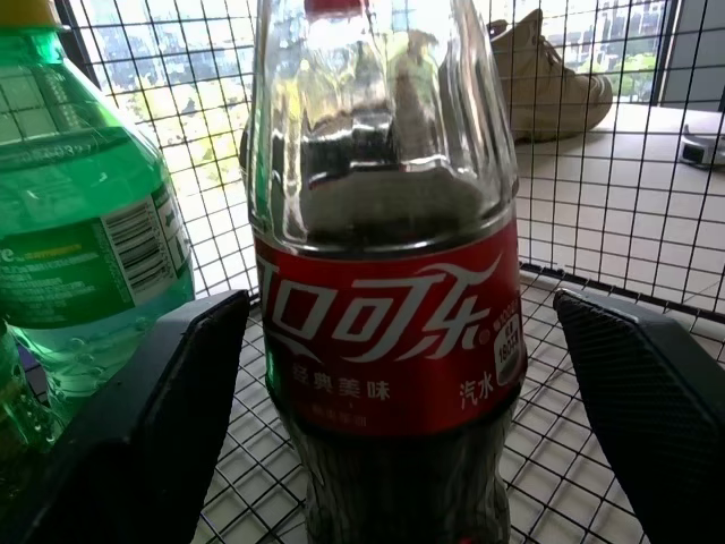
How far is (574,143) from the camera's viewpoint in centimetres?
49.7

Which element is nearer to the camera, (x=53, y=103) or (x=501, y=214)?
(x=501, y=214)

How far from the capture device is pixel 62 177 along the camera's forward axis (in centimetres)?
11.3

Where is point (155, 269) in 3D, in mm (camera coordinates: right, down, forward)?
(-62, -2, 132)

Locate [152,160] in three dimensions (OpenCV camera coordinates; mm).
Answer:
(-64, -34, 133)

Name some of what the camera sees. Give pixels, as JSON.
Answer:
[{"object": "glass bottle", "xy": [385, 283]}]

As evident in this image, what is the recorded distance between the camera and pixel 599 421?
0.264 ft

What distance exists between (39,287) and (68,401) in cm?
3.9

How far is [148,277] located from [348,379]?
0.283 ft

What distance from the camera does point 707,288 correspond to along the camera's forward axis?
0.767 feet

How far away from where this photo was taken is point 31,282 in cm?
11.4

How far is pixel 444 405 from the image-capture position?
7.3 cm

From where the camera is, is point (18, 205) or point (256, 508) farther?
point (256, 508)

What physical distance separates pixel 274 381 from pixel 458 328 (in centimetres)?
3.4

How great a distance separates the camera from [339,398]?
72 mm

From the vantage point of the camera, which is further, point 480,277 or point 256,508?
point 256,508

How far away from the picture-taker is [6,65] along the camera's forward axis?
104 millimetres
